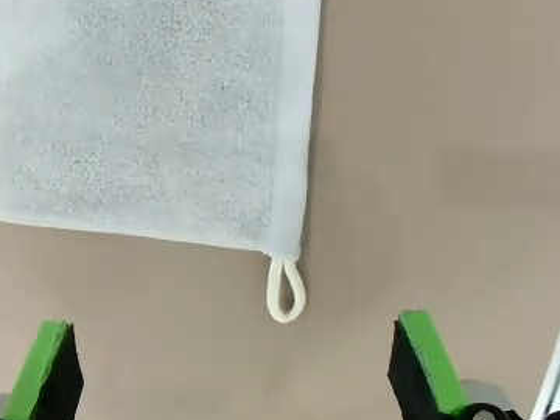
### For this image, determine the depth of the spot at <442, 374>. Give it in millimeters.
Around 112 millimeters.

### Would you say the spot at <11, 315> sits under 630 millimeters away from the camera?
Yes.

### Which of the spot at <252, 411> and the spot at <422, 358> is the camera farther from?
The spot at <252, 411>.

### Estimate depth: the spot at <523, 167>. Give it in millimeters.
Around 256 millimeters.

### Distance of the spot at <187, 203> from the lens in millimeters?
Around 284 millimeters.

